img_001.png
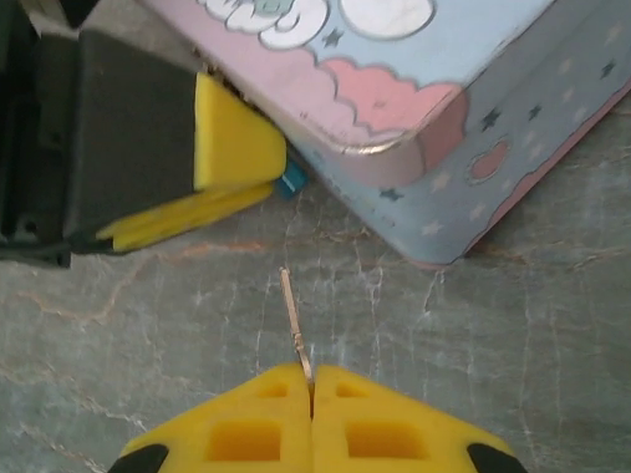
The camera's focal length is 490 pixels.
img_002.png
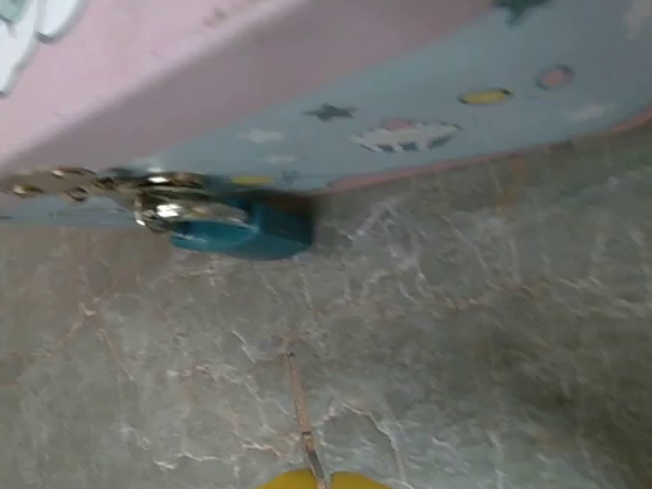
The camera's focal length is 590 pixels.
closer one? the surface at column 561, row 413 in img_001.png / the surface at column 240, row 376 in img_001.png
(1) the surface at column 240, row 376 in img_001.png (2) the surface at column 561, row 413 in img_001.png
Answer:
(2) the surface at column 561, row 413 in img_001.png
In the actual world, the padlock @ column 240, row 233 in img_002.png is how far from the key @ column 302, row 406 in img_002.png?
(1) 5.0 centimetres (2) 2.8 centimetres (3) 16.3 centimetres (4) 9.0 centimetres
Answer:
(1) 5.0 centimetres
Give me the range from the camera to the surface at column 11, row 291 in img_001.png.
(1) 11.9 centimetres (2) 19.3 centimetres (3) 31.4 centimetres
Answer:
(3) 31.4 centimetres
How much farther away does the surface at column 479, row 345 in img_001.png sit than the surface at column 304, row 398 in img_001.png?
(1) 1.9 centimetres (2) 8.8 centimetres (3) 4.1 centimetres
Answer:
(2) 8.8 centimetres
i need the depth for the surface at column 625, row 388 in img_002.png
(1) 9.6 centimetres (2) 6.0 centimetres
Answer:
(1) 9.6 centimetres
